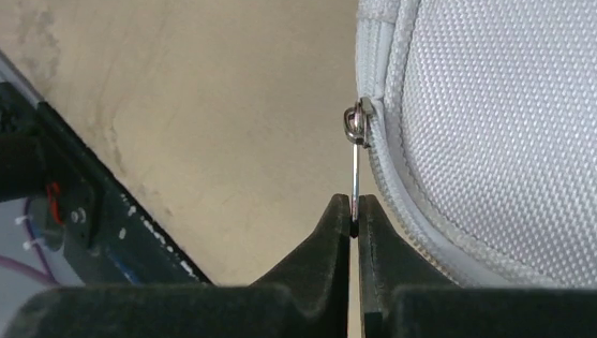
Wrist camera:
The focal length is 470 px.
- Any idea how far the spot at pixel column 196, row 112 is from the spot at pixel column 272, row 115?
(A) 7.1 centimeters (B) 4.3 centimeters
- A
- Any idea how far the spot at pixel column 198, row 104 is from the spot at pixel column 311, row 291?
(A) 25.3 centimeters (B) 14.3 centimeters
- A
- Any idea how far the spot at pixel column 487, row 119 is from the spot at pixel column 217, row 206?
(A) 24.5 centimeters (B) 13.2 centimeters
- A
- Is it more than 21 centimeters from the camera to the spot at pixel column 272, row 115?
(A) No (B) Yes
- B
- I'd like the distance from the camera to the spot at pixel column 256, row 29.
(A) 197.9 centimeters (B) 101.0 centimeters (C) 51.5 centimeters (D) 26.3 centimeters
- D
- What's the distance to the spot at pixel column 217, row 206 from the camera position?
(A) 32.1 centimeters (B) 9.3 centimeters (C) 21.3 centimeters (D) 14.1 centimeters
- A
